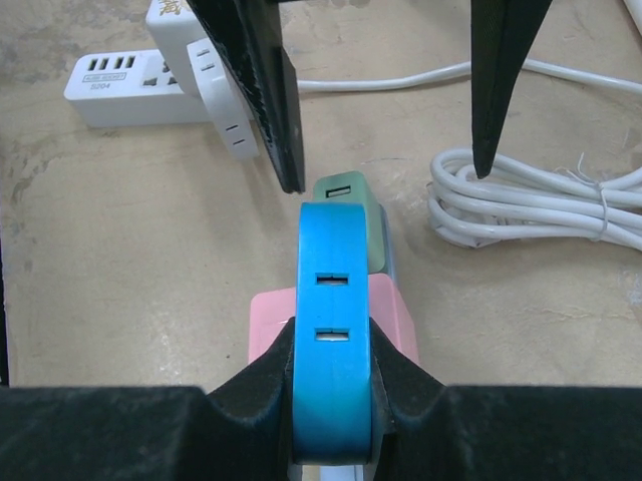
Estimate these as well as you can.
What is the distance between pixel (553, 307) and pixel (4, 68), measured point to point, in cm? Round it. 49
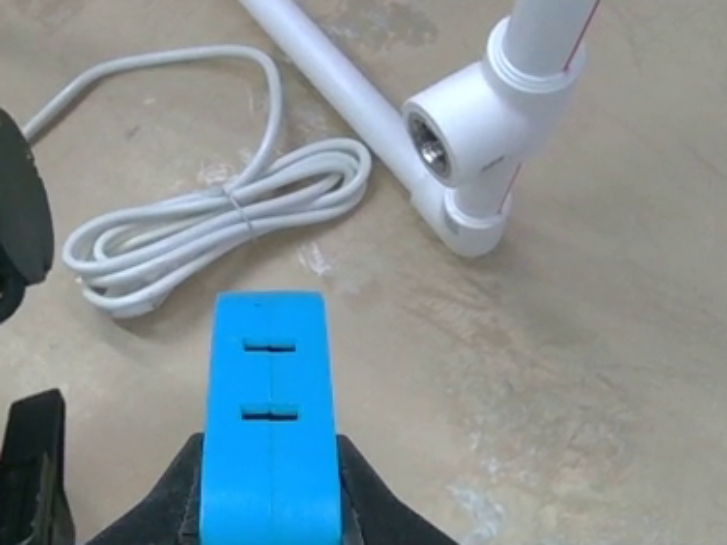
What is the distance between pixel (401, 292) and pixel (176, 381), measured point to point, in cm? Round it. 13
